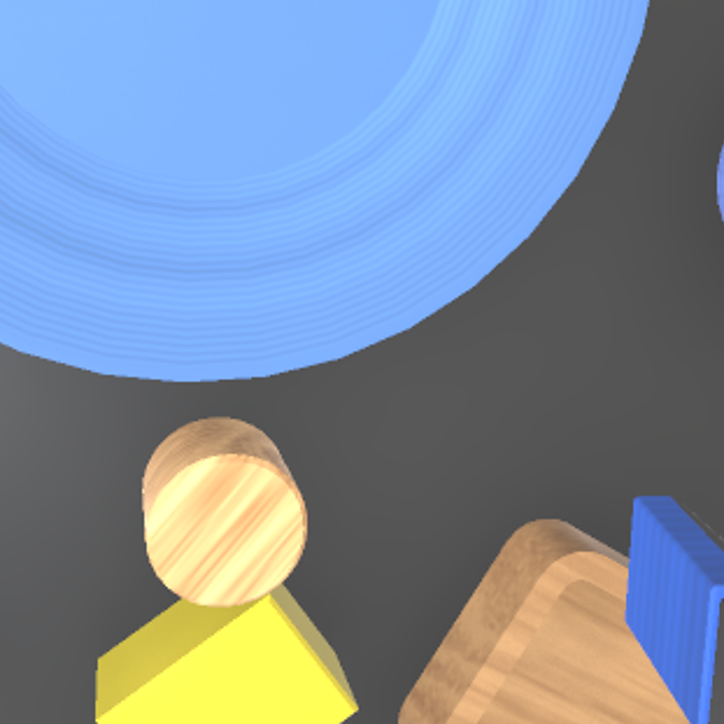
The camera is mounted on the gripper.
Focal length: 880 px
The block at (219, 699) lies at roughly 0.20 m from the camera.
Between pixel (394, 632) and the cylinder at (222, 513), the lens is nearest to the cylinder at (222, 513).
Relative to the camera, pixel (415, 457) sits at a depth of 0.23 m.
